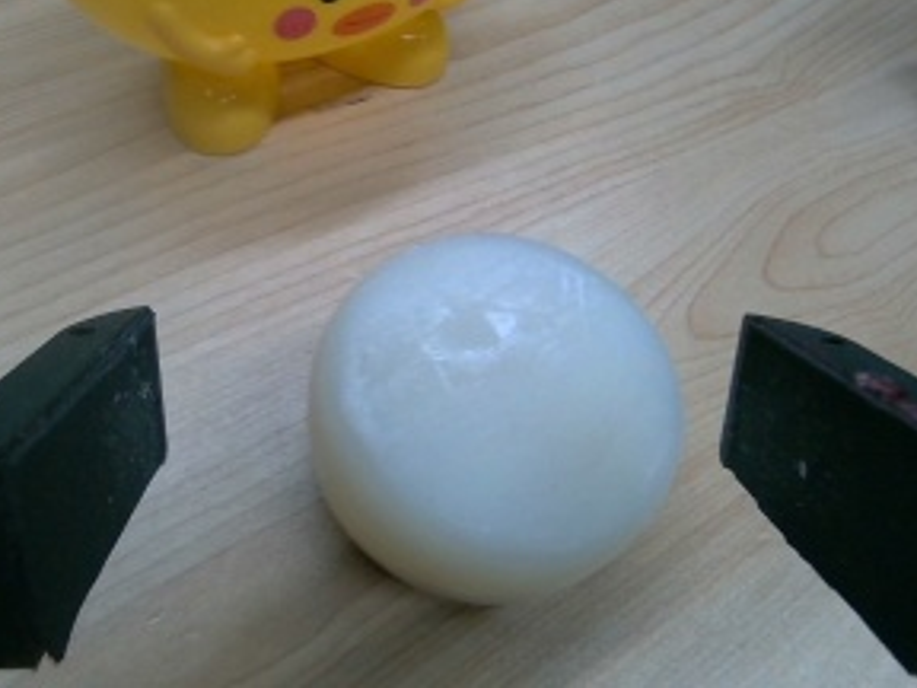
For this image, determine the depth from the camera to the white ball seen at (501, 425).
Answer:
0.109m.
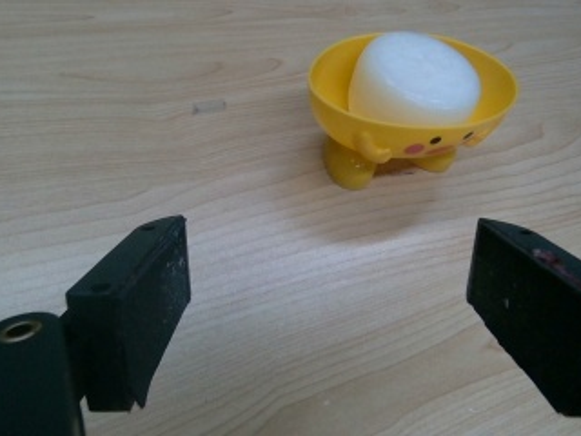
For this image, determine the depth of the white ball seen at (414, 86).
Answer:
0.190m.
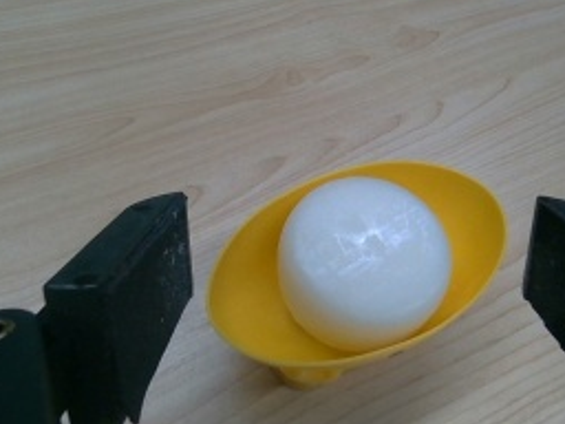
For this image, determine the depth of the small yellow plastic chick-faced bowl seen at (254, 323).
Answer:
0.180m.
